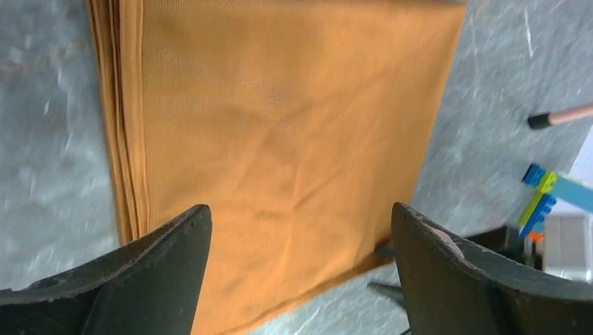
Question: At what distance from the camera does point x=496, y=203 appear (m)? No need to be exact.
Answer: 0.50

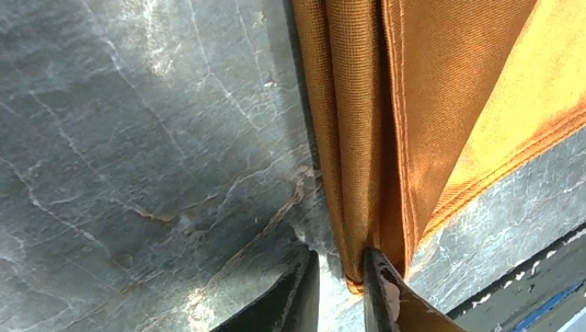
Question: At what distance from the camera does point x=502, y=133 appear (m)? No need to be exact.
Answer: 0.18

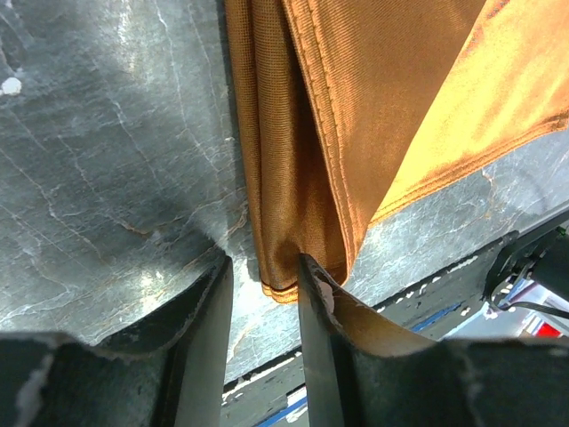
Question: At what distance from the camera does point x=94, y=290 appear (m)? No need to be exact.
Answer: 0.12

